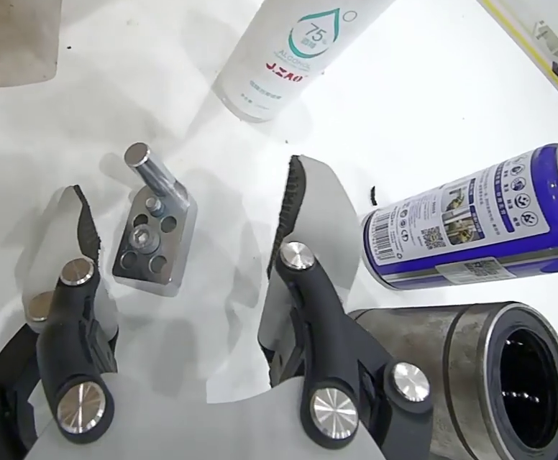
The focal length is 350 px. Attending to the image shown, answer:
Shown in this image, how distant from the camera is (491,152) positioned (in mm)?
1645

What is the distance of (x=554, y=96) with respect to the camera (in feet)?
7.35

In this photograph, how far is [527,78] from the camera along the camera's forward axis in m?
2.11

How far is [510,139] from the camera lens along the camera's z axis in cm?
177.2

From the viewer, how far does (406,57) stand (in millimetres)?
1438
